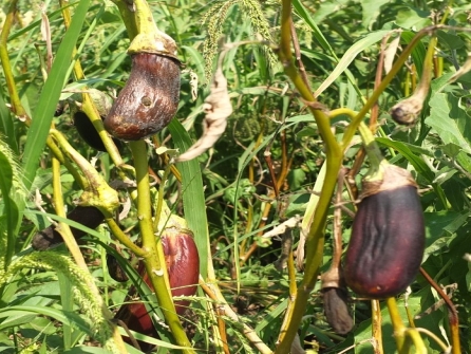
The picture puts the wilted leaf at (x=211, y=117) at a depth of 1.105 m.
The green stem at (x=382, y=86) sits 1.092 m from the camera.
In the real scene, the wilted leaf at (x=211, y=117) and the green stem at (x=382, y=86) are separated by 0.136 m, point to point.
Comparing pixel (x=200, y=238) with pixel (x=371, y=221), the nearer to the camera is pixel (x=371, y=221).
Looking through the camera, the diseased eggplant at (x=385, y=236) is about 1.091 m away.
The diseased eggplant at (x=385, y=236) and pixel (x=407, y=245) are 0.021 m apart.
Seen from the camera, pixel (x=368, y=207) lies at a depth of 1.112 m.
